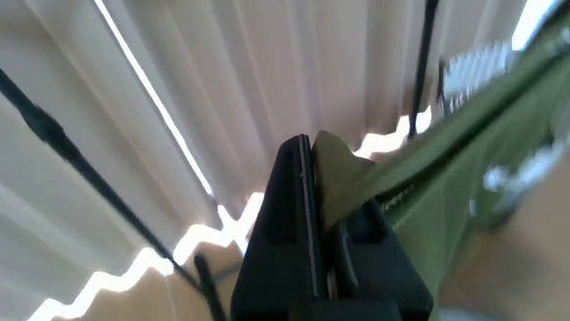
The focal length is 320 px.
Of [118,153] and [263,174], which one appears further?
[263,174]

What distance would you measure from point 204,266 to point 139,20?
83.5cm

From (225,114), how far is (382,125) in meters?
0.64

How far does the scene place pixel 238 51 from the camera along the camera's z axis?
0.78 m

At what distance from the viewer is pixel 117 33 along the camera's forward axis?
63.8 cm

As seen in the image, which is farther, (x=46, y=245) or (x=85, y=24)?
(x=46, y=245)

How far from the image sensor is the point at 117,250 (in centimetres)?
103.6

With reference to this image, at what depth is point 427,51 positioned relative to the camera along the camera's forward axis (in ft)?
3.43

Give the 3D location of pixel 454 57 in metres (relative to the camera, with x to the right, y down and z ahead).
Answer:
(0.610, -0.371, 1.139)

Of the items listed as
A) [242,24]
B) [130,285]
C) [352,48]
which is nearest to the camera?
[242,24]

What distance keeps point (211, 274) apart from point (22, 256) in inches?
21.61

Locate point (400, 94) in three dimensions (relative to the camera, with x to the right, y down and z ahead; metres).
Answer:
(0.415, -0.240, 1.145)

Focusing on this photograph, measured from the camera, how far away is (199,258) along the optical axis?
3.831 feet

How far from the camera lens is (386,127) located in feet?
4.06

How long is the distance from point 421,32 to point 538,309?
2.899 feet

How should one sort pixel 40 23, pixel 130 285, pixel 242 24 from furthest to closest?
pixel 130 285 > pixel 242 24 > pixel 40 23

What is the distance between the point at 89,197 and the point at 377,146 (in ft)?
3.34

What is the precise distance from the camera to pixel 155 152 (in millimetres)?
858

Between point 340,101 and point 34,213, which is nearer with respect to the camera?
point 34,213

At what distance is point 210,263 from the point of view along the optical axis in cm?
116.0

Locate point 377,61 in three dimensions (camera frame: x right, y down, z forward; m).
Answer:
(0.291, -0.311, 0.999)

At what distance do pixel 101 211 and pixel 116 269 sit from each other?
294 millimetres

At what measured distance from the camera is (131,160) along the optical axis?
2.734 feet
